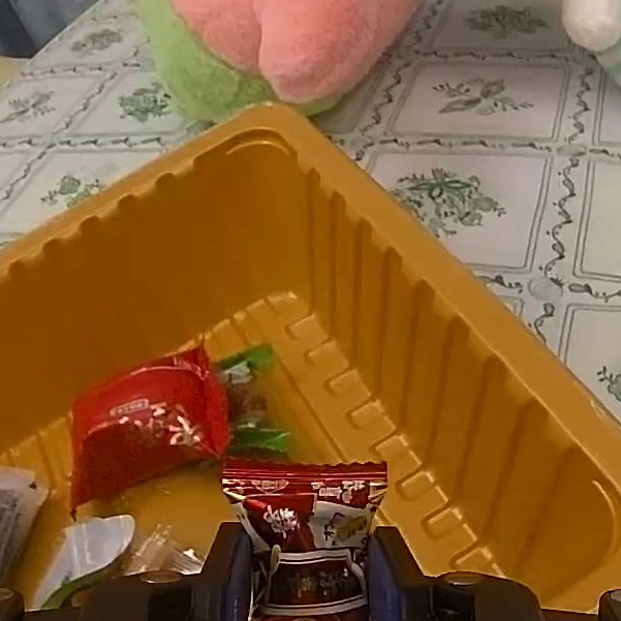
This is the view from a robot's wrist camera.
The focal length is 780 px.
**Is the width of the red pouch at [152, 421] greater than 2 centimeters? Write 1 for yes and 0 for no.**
1

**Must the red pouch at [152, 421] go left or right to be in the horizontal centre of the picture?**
right

